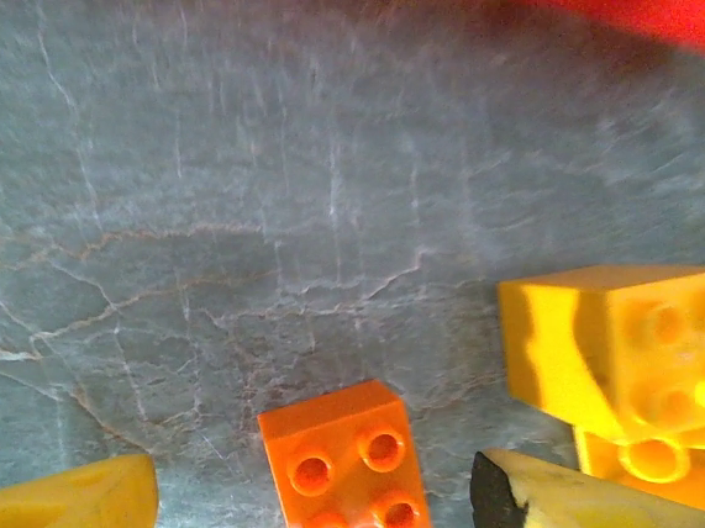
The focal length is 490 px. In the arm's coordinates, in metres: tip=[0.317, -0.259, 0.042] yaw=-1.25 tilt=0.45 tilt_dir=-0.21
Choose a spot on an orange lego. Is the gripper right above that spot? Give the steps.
Orange lego: at (341, 453)
Where the gripper would land: (301, 461)
Offset right in the picture ≈ 0.009 m
Offset up in the picture ≈ 0.000 m
Picture right, in the arm's axes = (cos(yaw), sin(yaw)) = (cos(-1.25), sin(-1.25)) = (0.315, -0.949)
Picture up, in the arm's axes = (-sin(yaw), cos(yaw)) = (0.949, 0.315)
Move = offset right × picture right + offset up × picture up = 0.009 × (0.315, -0.949) + 0.000 × (0.949, 0.315) = (0.003, -0.009) m
Goal = tip + move = (0.317, -0.259) + (0.003, -0.009) = (0.320, -0.268) m
Distance to move = √(0.003² + (-0.009)²) = 0.009 m
Lined up (within 0.02 m)? 0.009 < 0.02, so yes
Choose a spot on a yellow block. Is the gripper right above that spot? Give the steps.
Yellow block: at (604, 339)
Where the gripper would land: (301, 461)
Offset right in the picture ≈ 0.058 m
Offset up in the picture ≈ 0.024 m
Picture right, in the arm's axes = (cos(yaw), sin(yaw)) = (cos(-1.25), sin(-1.25)) = (0.315, -0.949)
Picture up, in the arm's axes = (-sin(yaw), cos(yaw)) = (0.949, 0.315)
Move = offset right × picture right + offset up × picture up = 0.058 × (0.315, -0.949) + 0.024 × (0.949, 0.315) = (0.041, -0.047) m
Goal = tip + move = (0.317, -0.259) + (0.041, -0.047) = (0.358, -0.306) m
Distance to move = √(0.041² + (-0.047)²) = 0.062 m
Lined up (within 0.02 m)? 0.062 ≥ 0.02, so no
